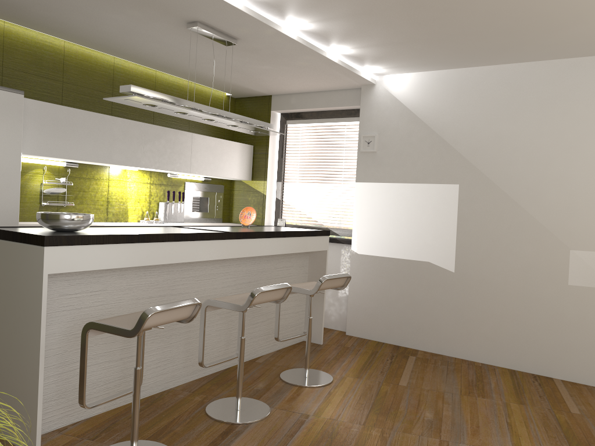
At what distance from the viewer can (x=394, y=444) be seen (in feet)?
9.89

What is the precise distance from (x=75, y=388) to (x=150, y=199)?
2.73 meters

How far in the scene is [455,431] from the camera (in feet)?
10.6

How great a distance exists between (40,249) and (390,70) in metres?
3.74

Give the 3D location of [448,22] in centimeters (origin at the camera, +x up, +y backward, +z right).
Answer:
(146, -375, 110)

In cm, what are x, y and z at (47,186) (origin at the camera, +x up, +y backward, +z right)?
(32, -451, -218)

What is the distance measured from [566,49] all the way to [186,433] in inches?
159

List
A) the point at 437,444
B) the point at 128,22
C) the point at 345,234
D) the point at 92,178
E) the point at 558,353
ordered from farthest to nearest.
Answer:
the point at 345,234
the point at 92,178
the point at 558,353
the point at 128,22
the point at 437,444

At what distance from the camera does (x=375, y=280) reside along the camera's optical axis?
5.36 meters

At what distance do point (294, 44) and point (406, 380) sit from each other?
2874 mm

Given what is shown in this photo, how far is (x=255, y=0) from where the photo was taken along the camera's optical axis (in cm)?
354

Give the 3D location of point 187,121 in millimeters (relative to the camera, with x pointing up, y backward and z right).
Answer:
(1152, -5853, -1244)

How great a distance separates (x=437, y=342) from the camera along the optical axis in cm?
501

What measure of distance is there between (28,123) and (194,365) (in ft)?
7.43

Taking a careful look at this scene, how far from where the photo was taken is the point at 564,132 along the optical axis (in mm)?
4417

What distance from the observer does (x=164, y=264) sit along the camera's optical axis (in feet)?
11.7

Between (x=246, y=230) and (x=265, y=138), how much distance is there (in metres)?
2.26

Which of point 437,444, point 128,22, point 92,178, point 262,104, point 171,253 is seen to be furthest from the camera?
point 262,104

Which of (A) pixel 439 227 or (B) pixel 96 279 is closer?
(B) pixel 96 279

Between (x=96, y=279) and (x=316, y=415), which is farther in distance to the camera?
(x=316, y=415)

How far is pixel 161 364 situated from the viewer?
3602 millimetres

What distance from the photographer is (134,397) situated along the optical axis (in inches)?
103

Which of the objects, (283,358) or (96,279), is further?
(283,358)
